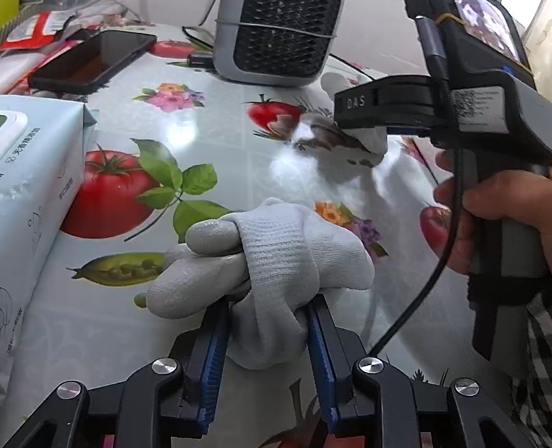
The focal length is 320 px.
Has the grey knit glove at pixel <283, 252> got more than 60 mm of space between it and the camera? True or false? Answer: True.
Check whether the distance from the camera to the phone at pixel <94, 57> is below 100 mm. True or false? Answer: False.
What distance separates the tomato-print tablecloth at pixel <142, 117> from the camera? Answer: Approximately 208 mm.
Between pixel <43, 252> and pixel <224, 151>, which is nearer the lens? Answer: Pixel <43, 252>.
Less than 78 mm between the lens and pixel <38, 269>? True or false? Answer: False.
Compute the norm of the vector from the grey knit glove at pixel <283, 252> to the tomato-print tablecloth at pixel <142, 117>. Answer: Approximately 165 mm.
